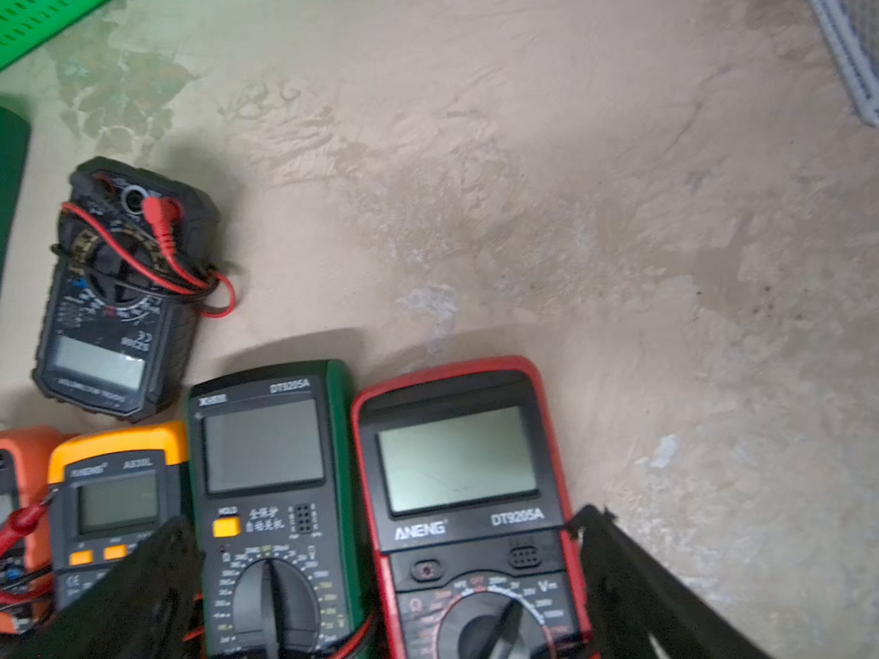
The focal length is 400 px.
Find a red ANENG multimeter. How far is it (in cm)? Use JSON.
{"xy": [482, 586], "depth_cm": 16.7}
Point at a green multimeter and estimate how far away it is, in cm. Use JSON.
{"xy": [274, 476], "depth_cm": 18.7}
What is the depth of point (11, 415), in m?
0.26
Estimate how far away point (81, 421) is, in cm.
25.1
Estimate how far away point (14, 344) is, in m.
0.27
